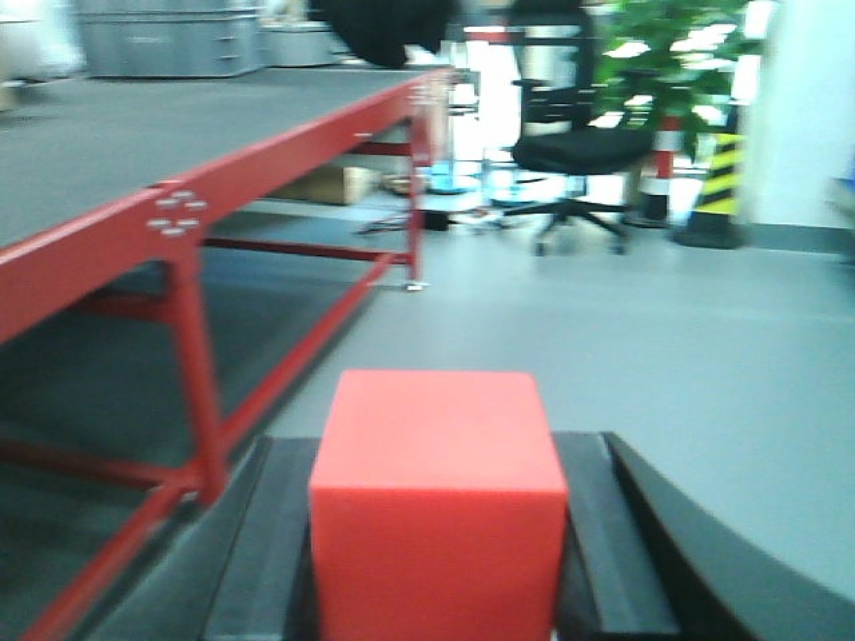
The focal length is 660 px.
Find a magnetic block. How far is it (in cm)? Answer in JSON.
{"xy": [437, 486], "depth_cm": 8.4}
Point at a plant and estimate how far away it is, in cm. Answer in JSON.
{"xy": [672, 50], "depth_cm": 314.6}
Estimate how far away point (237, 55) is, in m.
2.404
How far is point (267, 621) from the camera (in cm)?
7.3
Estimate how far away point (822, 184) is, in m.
2.731
